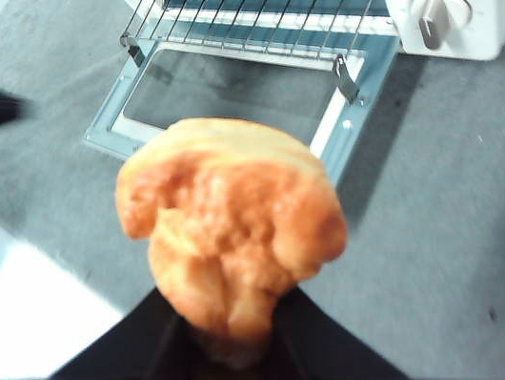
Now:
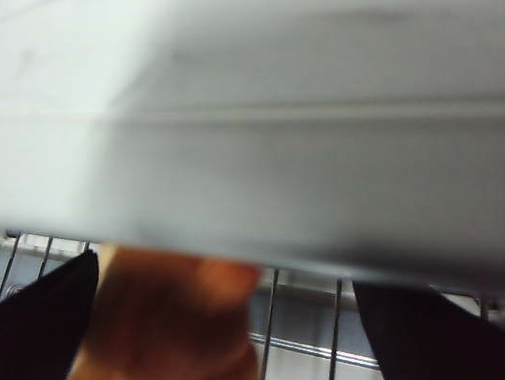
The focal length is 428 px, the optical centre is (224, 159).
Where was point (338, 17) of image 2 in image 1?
out of view
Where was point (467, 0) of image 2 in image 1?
out of view
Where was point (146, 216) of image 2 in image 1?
out of view
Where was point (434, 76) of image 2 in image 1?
out of view
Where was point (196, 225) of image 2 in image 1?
out of view
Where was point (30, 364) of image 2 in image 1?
on the gripper
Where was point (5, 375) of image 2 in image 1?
on the gripper
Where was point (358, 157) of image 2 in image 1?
out of view
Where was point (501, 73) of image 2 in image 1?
out of view
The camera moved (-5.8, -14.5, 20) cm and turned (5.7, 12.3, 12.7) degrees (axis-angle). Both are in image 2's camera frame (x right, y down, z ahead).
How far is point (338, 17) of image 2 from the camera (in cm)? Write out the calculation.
Match in image 1: out of view, so can't triangulate
Depth by eye ≈ 9.9 cm
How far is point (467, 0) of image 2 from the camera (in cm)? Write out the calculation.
Match in image 1: out of view, so can't triangulate
Depth by eye ≈ 9.1 cm
